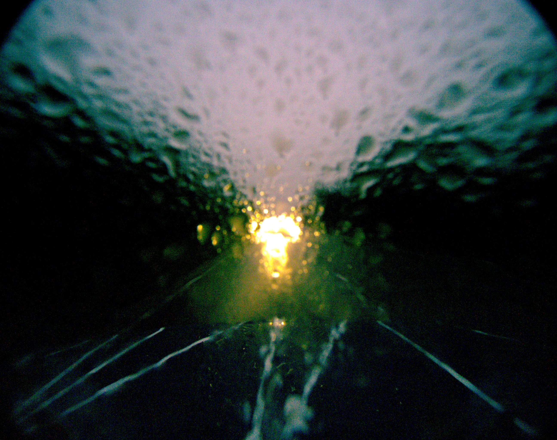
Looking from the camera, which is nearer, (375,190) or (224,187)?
(375,190)

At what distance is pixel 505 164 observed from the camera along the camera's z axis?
9.88 metres

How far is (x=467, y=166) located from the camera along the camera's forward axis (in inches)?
447

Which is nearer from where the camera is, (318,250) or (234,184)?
(318,250)

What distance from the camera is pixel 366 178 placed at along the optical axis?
1016 inches

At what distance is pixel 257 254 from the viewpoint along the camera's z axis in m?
9.49

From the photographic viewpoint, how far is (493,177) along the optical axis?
1248cm

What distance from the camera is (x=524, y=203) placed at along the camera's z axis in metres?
9.07

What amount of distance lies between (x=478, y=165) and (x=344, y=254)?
37.2 feet

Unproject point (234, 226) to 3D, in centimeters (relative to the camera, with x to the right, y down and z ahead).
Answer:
(-1047, 96, 4517)

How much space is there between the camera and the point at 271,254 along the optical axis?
29.9ft

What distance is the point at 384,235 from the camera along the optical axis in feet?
51.1

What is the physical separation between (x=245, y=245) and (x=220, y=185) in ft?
168

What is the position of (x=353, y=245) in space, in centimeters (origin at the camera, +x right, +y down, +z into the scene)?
(440, 138, 1168)

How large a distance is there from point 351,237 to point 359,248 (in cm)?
646

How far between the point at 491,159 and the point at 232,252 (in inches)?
556

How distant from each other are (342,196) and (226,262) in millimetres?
29081

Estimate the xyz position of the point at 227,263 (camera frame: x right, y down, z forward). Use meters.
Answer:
(-2.07, 1.65, 7.81)

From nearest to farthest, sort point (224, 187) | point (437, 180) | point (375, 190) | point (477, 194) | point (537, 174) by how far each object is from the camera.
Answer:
point (537, 174)
point (477, 194)
point (437, 180)
point (375, 190)
point (224, 187)

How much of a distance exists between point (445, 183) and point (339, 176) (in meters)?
21.0

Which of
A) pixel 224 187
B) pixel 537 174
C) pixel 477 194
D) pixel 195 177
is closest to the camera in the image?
pixel 537 174

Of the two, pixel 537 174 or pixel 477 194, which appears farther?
pixel 477 194

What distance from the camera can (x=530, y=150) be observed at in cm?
837
